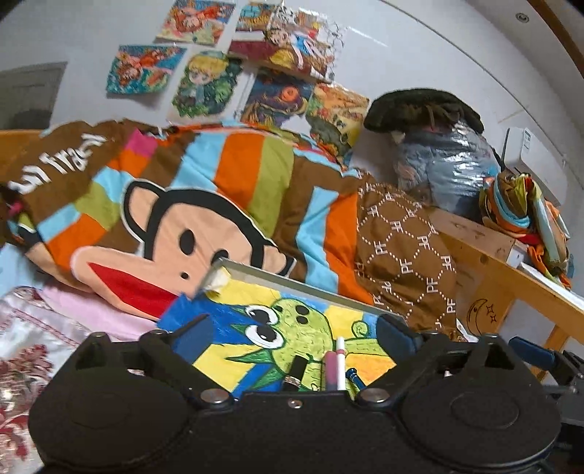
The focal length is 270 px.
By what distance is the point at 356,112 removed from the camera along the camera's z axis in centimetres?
111.4

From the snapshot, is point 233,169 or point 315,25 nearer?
point 233,169

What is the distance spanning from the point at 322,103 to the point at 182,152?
0.799 meters

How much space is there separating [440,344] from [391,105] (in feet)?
3.711

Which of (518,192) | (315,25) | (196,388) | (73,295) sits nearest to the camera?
(196,388)

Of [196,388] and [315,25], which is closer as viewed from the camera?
[196,388]

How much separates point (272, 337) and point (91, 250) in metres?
0.299

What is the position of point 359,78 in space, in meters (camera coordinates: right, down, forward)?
(0.299, -0.815, 1.066)

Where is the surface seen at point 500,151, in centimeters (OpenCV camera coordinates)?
(128.4, -63.5, 127.1)

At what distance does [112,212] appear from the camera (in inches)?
15.07

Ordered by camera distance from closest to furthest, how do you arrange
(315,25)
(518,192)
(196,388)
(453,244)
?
(196,388), (518,192), (453,244), (315,25)

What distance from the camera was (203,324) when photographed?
0.410 ft

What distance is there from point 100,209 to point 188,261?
0.592 feet

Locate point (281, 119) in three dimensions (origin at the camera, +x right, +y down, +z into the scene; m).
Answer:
(-0.060, -0.576, 1.081)

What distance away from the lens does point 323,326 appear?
0.442 meters

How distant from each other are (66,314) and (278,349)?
30.2cm

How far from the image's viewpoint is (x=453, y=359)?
0.080 metres

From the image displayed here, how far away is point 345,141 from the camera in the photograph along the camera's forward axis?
1144mm

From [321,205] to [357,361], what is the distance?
0.368 meters

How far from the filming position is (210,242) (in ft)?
1.545

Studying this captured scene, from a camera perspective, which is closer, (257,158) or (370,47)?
(257,158)

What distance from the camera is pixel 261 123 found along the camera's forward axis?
1076 millimetres

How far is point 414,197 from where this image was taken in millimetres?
945
